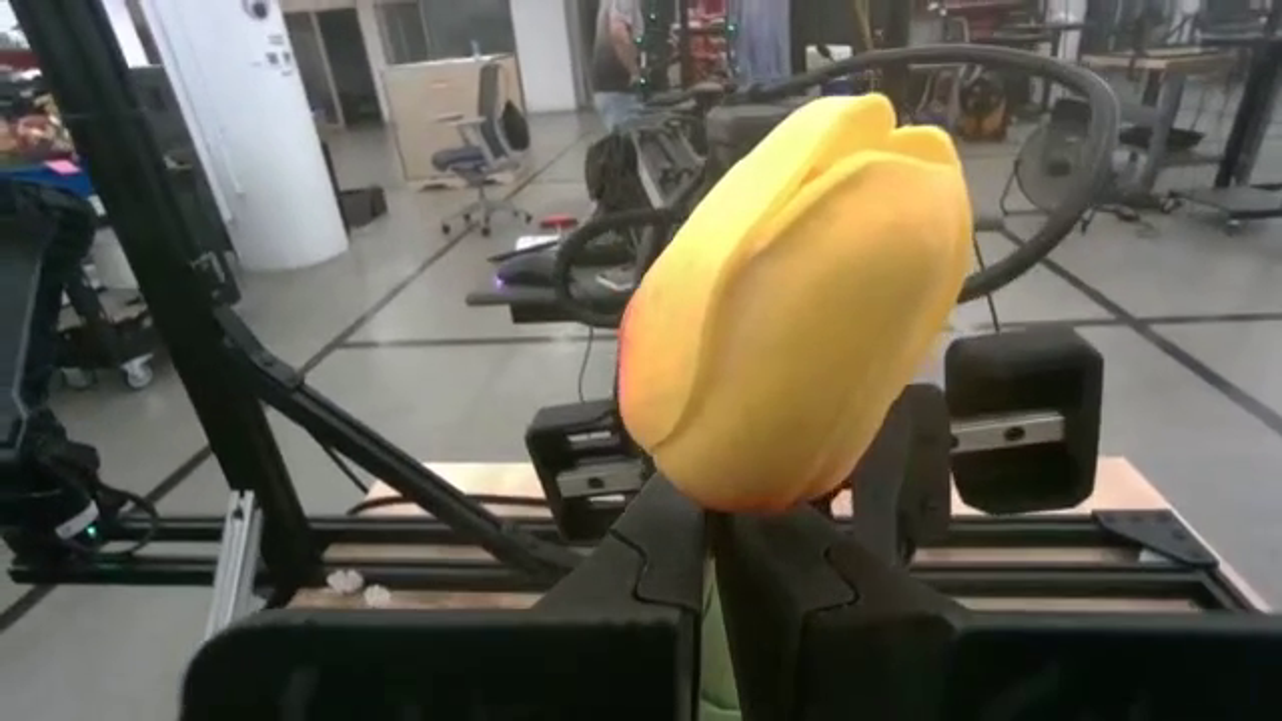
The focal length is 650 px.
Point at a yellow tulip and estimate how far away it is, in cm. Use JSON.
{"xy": [790, 307], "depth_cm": 7.8}
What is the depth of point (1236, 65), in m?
3.599
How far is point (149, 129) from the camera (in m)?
0.410
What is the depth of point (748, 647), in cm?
8.0
